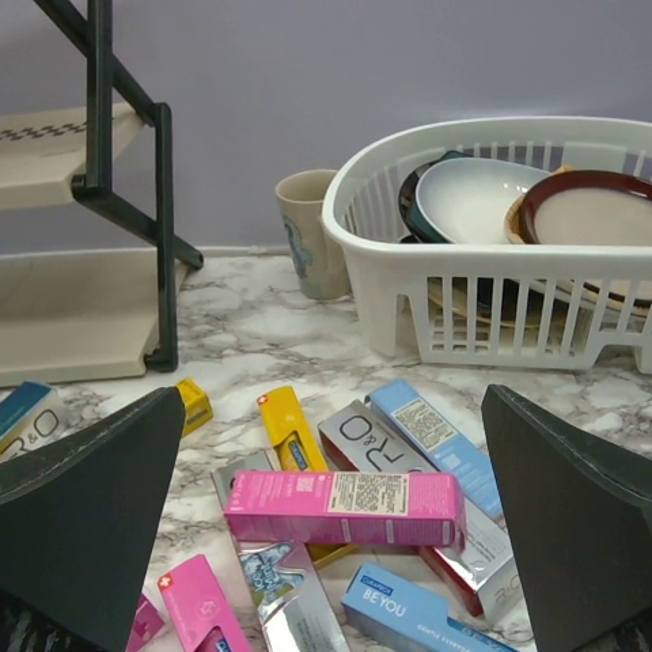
Considering the teal-blue carton located at (x=397, y=404) and the silver carton located at (x=295, y=611), the one nearest the gripper tips turns out to be the silver carton.
The pink carton located at (x=273, y=505) is located 24.9 centimeters from the end effector's fingertips.
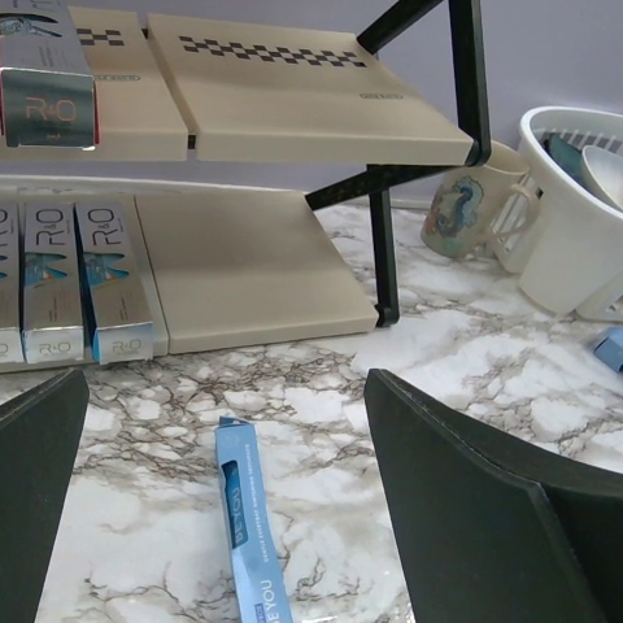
Considering the black checkered strip located at (x=270, y=55) and the light blue carton located at (x=258, y=578), the one nearest the gripper tips turns out to be the light blue carton.
